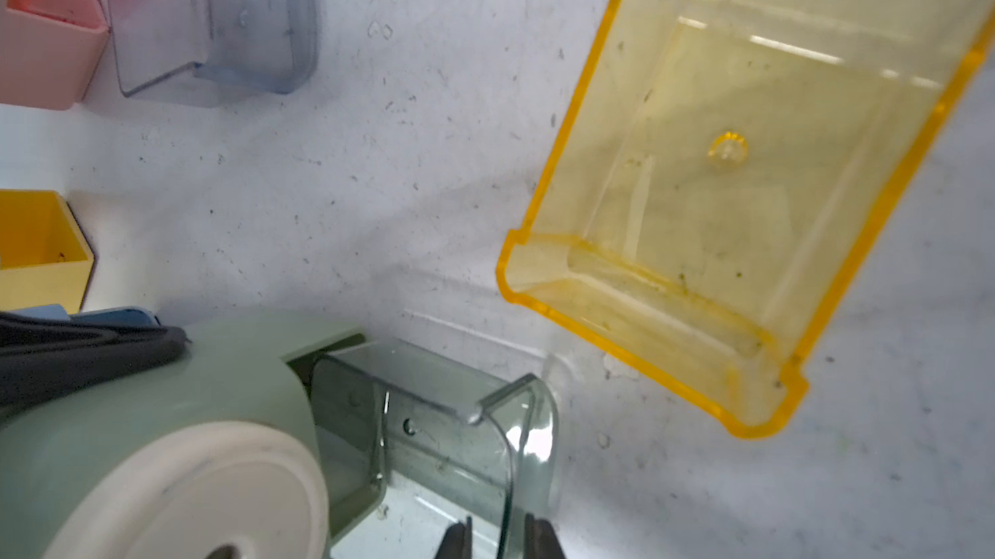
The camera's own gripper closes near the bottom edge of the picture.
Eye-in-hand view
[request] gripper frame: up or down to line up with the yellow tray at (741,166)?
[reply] Up.
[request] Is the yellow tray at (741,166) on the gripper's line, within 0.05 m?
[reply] No.
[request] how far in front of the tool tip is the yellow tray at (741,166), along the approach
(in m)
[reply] ~0.026 m.
